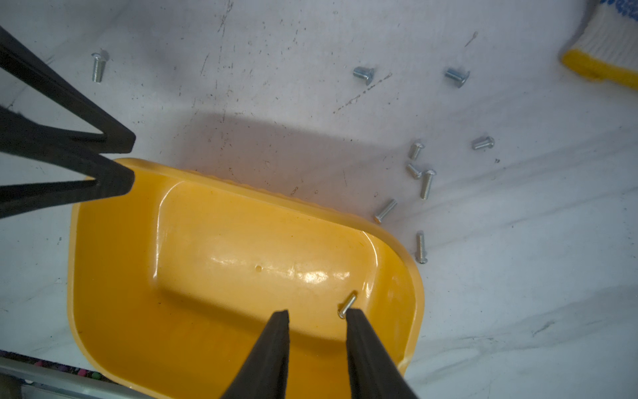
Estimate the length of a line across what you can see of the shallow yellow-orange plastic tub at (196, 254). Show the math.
Real span ~ 24.7 cm
Edges: (69, 259), (415, 342)
Span in pixels = sqrt((415 - 69)**2 + (342 - 259)**2) = 356 px
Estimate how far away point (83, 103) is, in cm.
12.5
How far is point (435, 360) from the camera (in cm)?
21.0
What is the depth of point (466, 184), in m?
0.19
